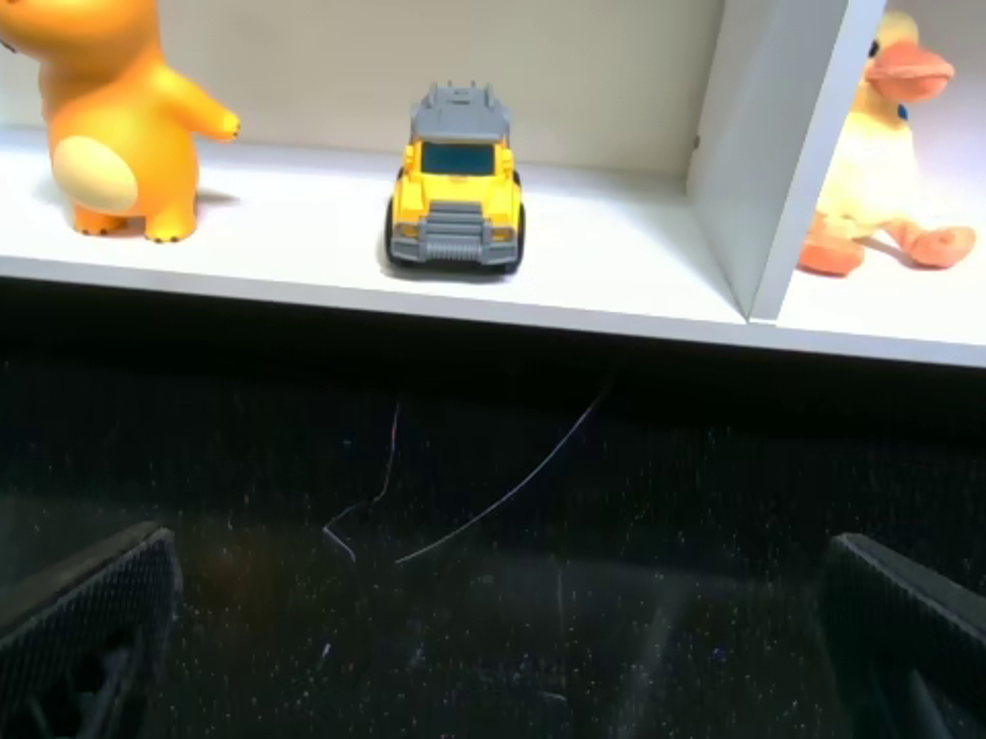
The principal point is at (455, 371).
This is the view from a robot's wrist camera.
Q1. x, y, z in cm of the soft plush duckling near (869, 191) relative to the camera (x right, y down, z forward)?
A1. (20.8, -9.0, 33.2)

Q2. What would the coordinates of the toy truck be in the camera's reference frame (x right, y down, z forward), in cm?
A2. (-0.1, -6.3, 28.7)

